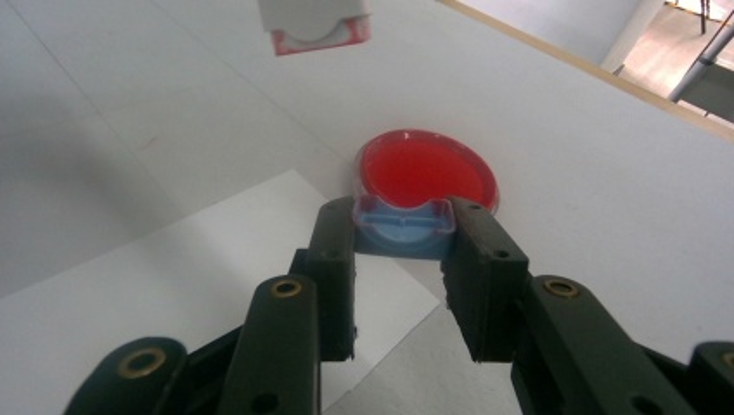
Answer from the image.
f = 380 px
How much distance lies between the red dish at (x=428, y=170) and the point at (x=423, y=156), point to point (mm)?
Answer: 12
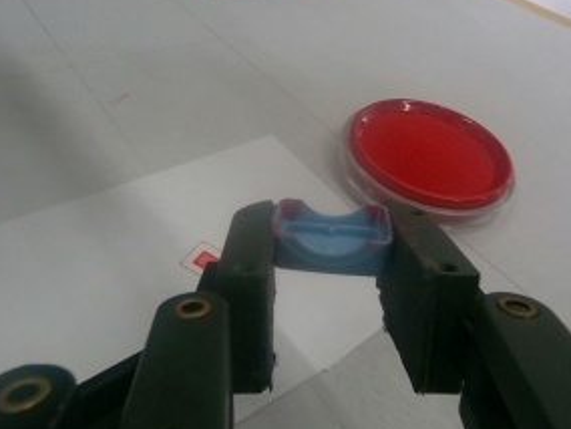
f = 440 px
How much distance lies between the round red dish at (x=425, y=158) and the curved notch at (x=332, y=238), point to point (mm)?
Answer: 129
